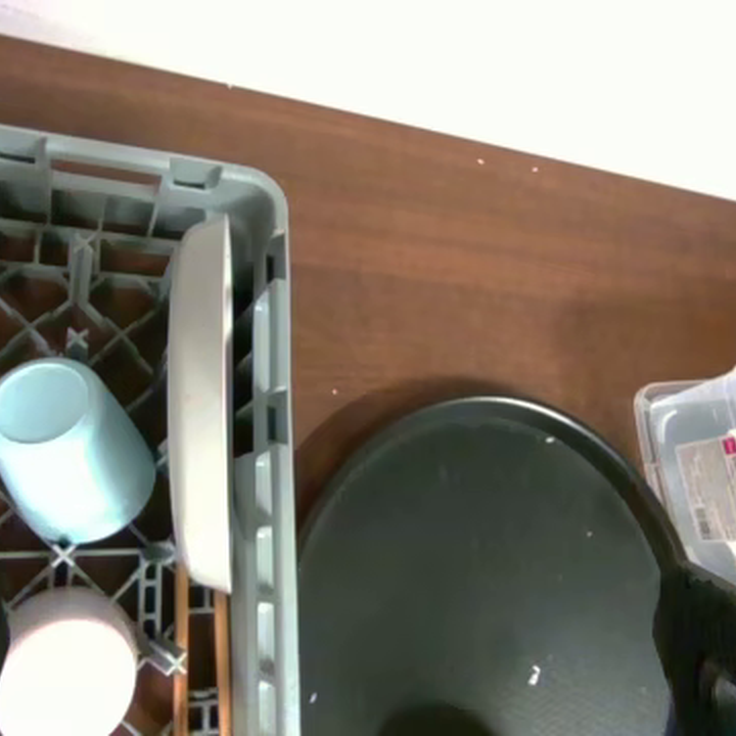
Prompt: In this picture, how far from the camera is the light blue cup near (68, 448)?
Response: 30.3 centimeters

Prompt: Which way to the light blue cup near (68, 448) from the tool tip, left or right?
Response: Left

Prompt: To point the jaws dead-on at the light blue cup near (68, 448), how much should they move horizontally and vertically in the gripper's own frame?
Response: 12.1 centimeters left / 9.4 centimeters down

